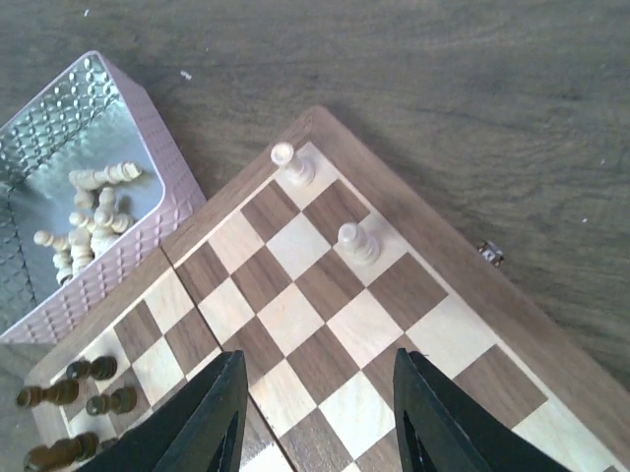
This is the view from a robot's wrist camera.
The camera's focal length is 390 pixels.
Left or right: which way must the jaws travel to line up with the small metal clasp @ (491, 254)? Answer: right
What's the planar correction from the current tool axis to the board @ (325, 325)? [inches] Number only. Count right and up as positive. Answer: [0.1, -2.5]
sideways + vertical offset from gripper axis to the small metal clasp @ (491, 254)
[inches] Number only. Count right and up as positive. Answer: [3.6, -0.9]
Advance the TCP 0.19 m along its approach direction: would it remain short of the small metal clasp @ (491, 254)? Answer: no
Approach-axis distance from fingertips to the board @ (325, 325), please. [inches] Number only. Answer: 3.9
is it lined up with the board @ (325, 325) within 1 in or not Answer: no
